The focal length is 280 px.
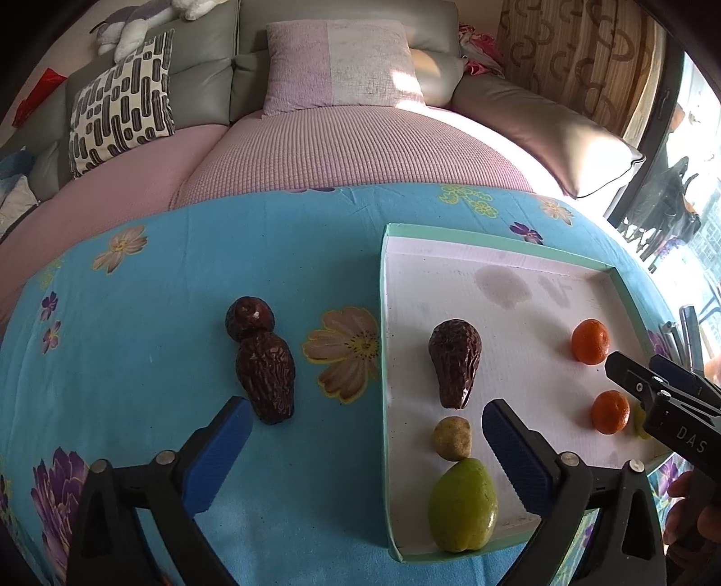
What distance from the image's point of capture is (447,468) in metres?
0.143

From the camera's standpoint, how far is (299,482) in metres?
0.135

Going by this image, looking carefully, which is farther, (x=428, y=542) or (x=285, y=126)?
(x=285, y=126)

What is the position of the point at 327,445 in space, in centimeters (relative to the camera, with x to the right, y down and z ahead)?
(-2.2, 7.5, 15.0)

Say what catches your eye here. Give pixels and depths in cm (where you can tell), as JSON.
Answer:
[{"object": "tray", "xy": [385, 370]}, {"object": "rounder date", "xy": [249, 317], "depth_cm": 15.6}, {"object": "green fruit", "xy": [463, 505], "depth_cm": 10.3}, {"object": "long wrinkled date", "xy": [267, 377], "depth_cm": 14.8}, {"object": "small tan fruit", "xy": [453, 437], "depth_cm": 13.4}, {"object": "blue floral cloth", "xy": [149, 361], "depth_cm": 16.4}]

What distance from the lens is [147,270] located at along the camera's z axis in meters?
0.211

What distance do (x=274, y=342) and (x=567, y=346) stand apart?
236mm

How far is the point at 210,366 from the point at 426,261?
19.2cm

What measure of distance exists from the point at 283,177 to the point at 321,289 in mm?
215

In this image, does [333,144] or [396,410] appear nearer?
[396,410]

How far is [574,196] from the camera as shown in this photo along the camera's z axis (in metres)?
0.416

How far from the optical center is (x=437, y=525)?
10.3cm

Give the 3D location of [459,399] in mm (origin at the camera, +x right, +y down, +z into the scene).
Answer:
(55, 47, 149)

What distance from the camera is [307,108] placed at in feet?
1.661

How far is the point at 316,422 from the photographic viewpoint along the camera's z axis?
0.517 ft

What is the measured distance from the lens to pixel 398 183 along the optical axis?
1.037 ft

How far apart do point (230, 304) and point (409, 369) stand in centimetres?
14.4

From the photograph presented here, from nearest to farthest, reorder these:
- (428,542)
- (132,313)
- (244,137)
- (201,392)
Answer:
1. (428,542)
2. (201,392)
3. (132,313)
4. (244,137)
